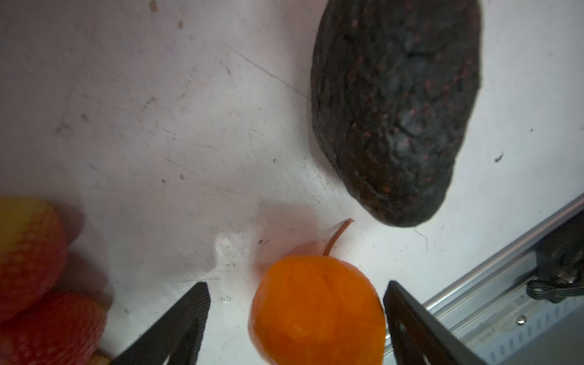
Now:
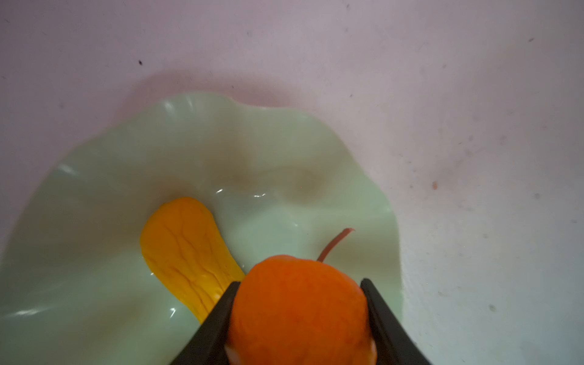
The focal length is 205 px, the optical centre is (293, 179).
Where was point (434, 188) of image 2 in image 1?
out of view
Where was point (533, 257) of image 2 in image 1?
out of view
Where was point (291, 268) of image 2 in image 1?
moved
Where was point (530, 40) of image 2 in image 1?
out of view
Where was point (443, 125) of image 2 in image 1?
out of view
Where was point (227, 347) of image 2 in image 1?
on the gripper
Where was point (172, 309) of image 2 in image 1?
out of view
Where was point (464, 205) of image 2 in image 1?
out of view
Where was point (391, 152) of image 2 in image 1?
out of view
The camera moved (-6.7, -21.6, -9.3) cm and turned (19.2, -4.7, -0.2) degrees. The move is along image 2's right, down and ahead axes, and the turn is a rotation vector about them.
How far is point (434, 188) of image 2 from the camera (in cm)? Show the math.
Match in image 1: out of view, so can't triangulate
Depth ≈ 20.6 cm
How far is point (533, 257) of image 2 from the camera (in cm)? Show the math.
Match in image 1: out of view, so can't triangulate
Depth ≈ 22.0 cm
